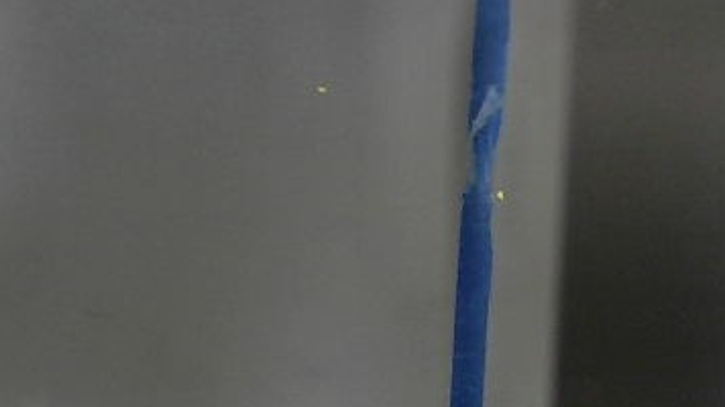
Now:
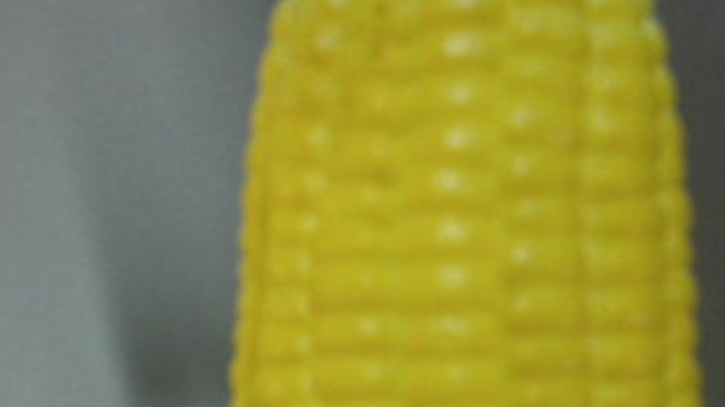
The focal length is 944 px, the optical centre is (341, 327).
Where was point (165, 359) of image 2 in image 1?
out of view
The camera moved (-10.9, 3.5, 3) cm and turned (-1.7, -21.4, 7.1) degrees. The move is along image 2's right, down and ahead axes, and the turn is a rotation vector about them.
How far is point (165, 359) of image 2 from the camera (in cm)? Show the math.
Same point in image 1: out of view, so can't triangulate
Depth by eye ≈ 22.3 cm
